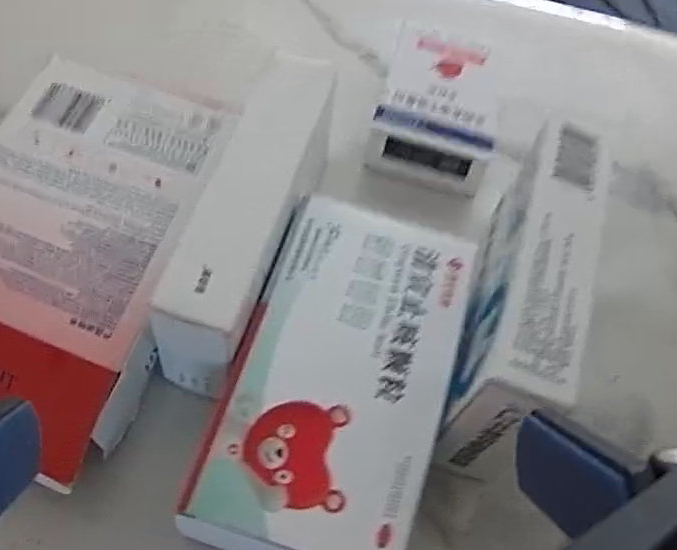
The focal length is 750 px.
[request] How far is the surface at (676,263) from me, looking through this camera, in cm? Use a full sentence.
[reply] The distance between the lens and the surface at (676,263) is 35.9 centimetres.
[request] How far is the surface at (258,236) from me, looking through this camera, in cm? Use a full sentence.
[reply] The distance between the lens and the surface at (258,236) is 26.2 centimetres.
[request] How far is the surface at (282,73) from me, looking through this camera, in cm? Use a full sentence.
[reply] The distance between the lens and the surface at (282,73) is 30.5 centimetres.
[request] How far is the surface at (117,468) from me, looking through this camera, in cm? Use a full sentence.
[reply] The distance between the lens and the surface at (117,468) is 27.2 centimetres.
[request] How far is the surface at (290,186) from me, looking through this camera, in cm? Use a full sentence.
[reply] The distance between the lens and the surface at (290,186) is 27.5 centimetres.
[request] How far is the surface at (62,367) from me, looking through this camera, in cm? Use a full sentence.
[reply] The distance between the lens and the surface at (62,367) is 24.7 centimetres.
